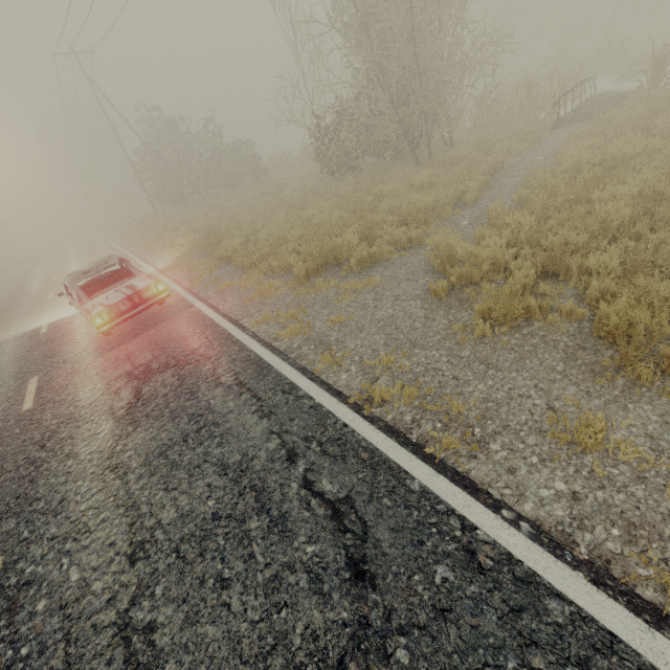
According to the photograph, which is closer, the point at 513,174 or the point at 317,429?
the point at 317,429

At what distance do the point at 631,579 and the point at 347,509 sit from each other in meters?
1.90

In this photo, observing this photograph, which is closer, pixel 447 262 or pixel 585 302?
pixel 585 302

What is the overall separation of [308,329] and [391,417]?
2665 mm

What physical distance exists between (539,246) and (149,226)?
24.7 metres

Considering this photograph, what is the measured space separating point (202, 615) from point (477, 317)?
428 centimetres

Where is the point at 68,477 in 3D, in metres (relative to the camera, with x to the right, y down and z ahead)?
(-3.33, 1.78, 4.18)

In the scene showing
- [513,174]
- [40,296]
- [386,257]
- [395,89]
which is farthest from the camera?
[40,296]

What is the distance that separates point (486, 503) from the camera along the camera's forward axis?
263cm

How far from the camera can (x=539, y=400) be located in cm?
338

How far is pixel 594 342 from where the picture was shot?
12.4ft

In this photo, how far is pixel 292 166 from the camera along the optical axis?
984 inches

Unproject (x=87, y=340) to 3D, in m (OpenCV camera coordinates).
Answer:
(-6.02, 0.14, 8.14)

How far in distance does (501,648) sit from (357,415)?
7.10ft

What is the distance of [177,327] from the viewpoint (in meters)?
7.29

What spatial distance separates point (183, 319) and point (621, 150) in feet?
34.3

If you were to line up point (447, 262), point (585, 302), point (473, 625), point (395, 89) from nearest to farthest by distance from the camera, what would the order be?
point (473, 625) < point (585, 302) < point (447, 262) < point (395, 89)

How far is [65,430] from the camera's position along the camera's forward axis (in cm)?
510

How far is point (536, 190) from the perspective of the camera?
7523 millimetres

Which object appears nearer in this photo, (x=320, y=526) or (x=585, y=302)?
(x=320, y=526)

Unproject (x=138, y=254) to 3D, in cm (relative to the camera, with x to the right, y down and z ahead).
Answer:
(-1001, -408, 1708)

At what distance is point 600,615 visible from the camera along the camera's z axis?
1940mm

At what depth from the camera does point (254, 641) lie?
2264 mm
